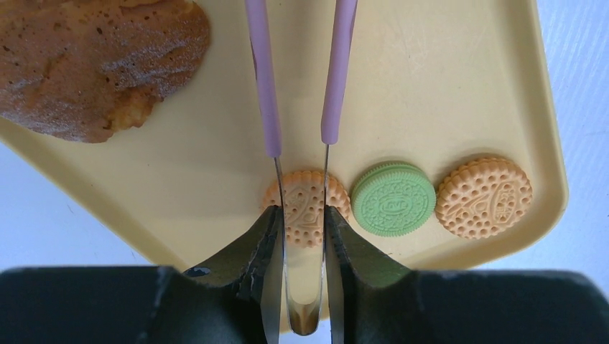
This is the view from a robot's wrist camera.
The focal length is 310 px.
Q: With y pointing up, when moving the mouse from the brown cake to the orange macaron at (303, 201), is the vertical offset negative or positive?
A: Negative
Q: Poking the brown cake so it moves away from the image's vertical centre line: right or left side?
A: Right
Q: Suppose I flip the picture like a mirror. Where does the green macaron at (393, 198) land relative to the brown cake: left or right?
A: Left
